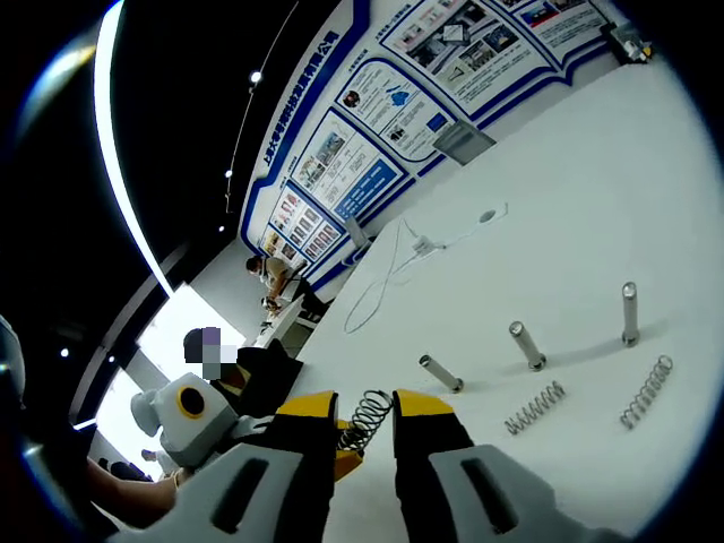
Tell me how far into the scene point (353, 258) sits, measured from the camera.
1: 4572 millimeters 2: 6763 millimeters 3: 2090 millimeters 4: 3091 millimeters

4

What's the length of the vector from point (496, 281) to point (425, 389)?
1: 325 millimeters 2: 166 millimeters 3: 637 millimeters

2

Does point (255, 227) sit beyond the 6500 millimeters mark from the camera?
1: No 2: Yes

1

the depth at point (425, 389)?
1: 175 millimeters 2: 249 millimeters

2

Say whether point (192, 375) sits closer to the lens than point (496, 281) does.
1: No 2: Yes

2

